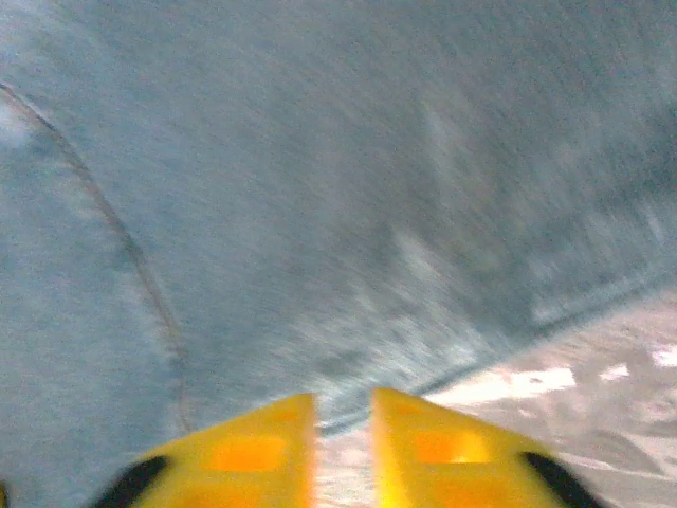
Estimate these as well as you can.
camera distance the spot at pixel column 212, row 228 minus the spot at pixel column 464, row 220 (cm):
4.0
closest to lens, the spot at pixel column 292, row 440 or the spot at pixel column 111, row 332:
spot at pixel column 292, row 440
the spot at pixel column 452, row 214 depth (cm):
13.6
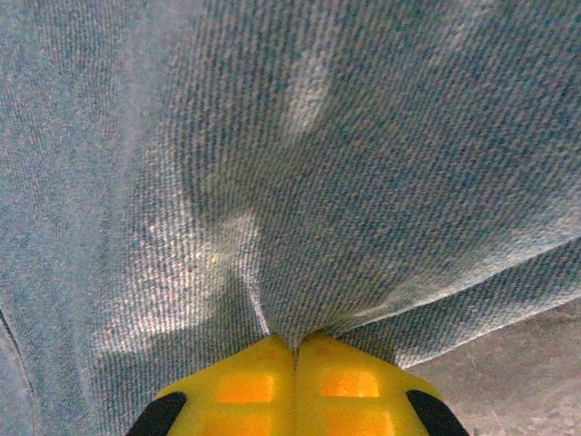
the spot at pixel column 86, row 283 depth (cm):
10.2
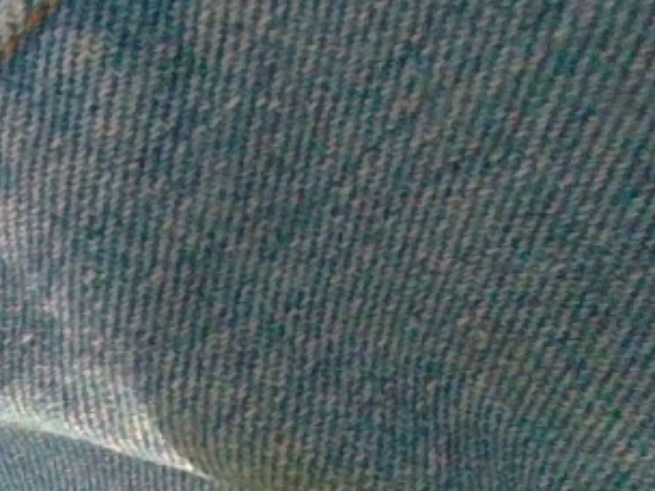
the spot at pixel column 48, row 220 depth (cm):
8.0
